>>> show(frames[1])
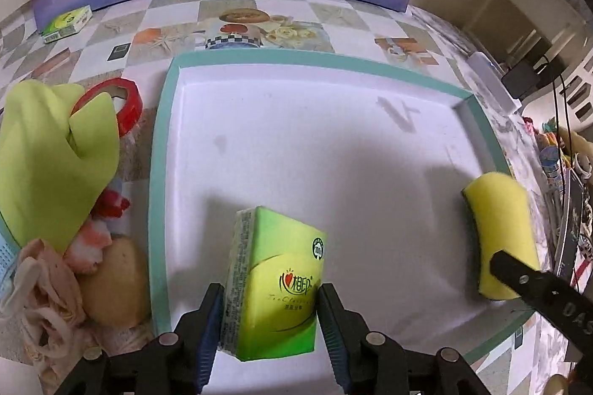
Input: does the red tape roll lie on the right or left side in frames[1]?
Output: Left
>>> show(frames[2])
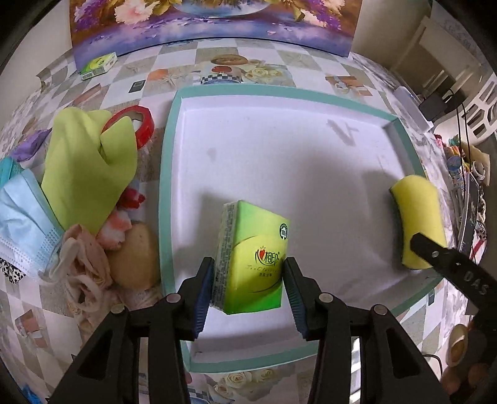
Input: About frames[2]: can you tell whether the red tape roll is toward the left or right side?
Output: Left
